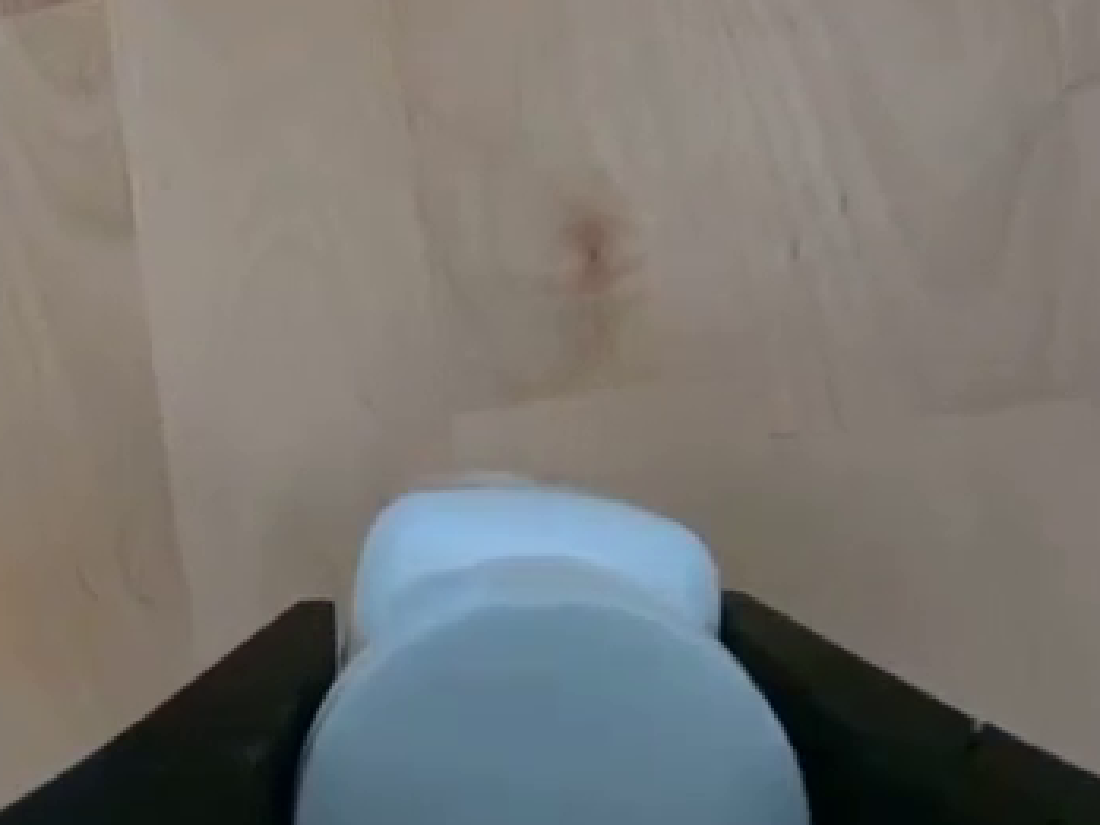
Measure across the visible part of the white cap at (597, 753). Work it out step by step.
Physical size ≈ 3.5 cm
Opposite edges: (305, 753), (794, 753)
Size in the image = 794 - 305 = 489 px
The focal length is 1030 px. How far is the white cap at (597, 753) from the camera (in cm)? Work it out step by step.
Distance from the camera = focal length * physical size / size in the image = 1030 * 3.5 / 489 = 7.4 cm
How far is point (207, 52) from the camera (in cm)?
16.3
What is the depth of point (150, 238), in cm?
16.5
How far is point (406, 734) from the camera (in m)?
0.074
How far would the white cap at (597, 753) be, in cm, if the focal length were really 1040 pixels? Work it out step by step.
Distance from the camera = focal length * physical size / size in the image = 1040 * 3.5 / 489 = 7.4 cm
